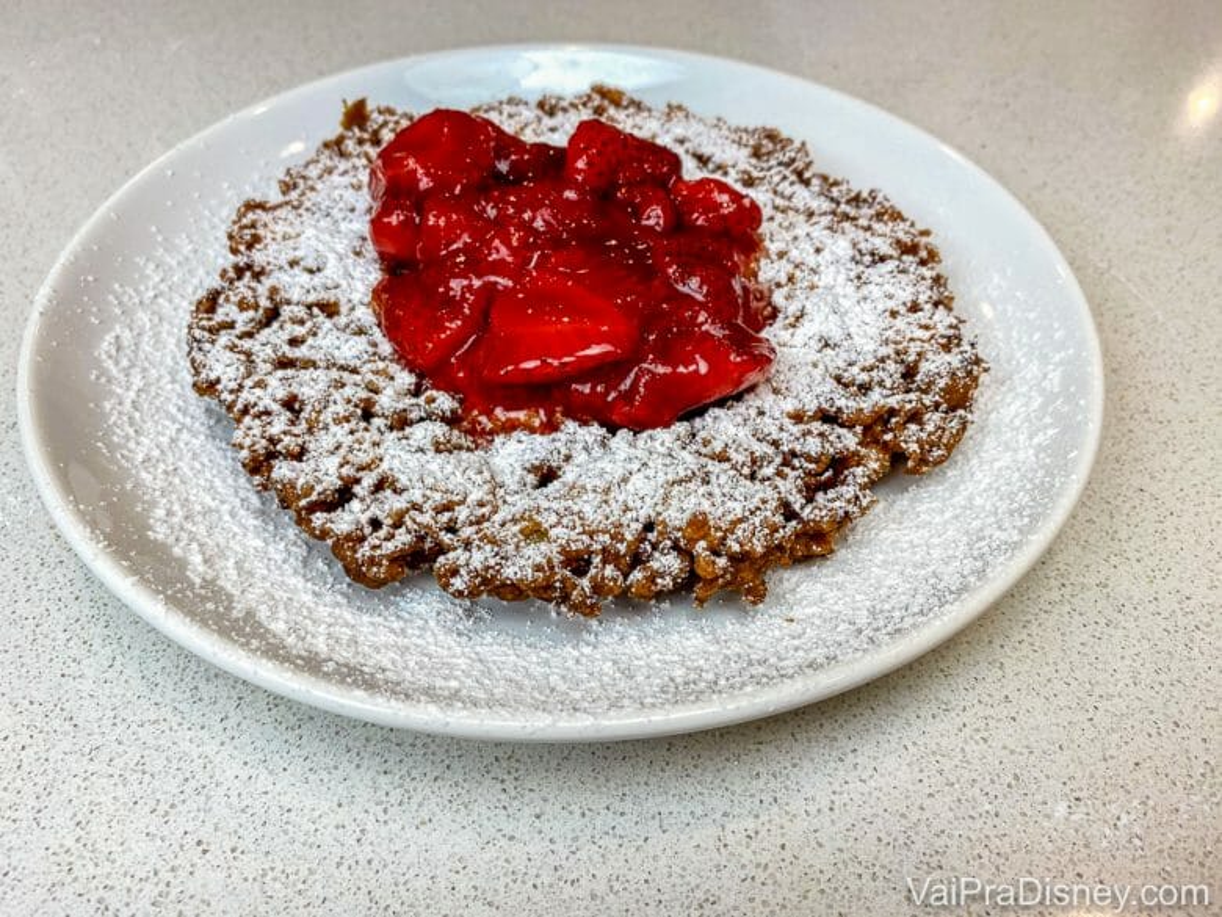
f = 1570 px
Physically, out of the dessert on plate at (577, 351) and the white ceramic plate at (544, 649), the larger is the white ceramic plate.
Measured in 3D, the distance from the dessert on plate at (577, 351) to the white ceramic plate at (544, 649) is 2.8 in.
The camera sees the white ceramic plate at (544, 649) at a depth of 13.5 in.
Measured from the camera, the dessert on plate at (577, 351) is 14.3 in away.
